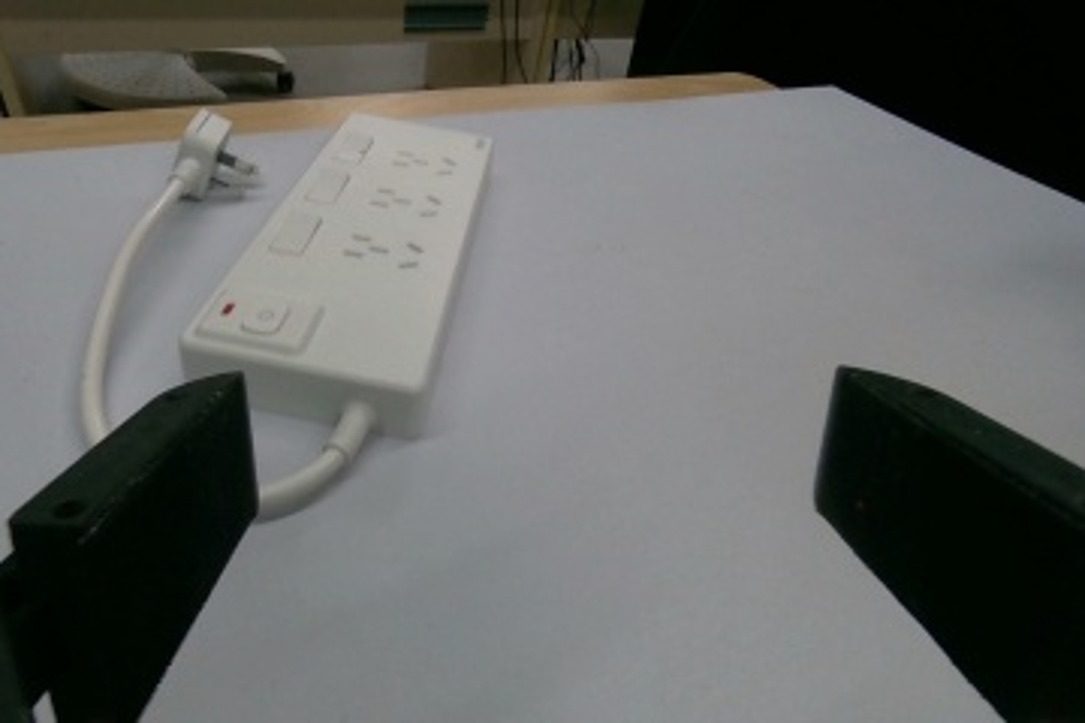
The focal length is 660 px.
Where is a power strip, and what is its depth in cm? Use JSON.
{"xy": [323, 317], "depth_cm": 23.9}
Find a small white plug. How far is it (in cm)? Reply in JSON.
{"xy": [203, 167], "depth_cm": 31.8}
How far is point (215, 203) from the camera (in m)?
0.333
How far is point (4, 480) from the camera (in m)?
0.200
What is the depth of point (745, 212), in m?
0.406
